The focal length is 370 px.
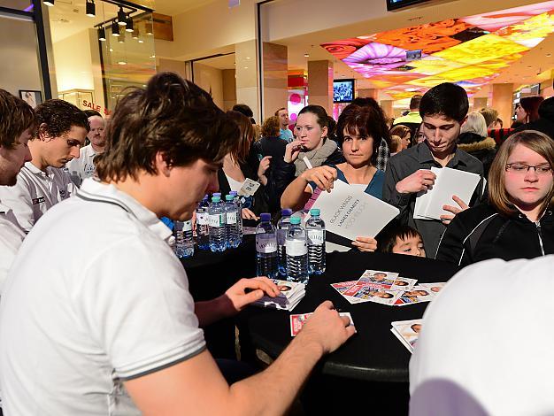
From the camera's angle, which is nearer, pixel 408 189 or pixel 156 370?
pixel 156 370

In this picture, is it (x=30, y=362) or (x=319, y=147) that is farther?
(x=319, y=147)

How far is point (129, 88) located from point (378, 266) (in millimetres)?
1296

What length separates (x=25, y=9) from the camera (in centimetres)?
563

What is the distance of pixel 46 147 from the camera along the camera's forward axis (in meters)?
2.88

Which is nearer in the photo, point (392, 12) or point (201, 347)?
point (201, 347)

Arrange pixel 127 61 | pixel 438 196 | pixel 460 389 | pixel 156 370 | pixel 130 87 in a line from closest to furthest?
pixel 460 389, pixel 156 370, pixel 130 87, pixel 438 196, pixel 127 61

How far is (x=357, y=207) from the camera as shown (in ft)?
6.37

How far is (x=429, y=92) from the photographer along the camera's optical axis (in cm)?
227

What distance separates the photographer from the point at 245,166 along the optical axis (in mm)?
3660

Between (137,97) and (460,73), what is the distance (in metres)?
19.2

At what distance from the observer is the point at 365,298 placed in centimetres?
144

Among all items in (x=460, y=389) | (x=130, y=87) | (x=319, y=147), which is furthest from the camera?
(x=319, y=147)

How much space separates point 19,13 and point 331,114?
332 inches

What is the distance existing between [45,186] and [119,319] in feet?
9.36

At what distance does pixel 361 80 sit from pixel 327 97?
884cm

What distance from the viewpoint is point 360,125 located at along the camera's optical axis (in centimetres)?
223

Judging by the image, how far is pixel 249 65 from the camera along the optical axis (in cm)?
907

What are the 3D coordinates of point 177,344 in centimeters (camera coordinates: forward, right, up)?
(72, -19, -26)

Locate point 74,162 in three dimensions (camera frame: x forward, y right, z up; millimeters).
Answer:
(4668, -2541, 573)

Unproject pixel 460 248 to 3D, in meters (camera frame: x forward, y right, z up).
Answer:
(1.86, 0.92, -0.20)

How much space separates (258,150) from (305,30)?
5223 mm

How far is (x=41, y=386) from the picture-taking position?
0.79 m
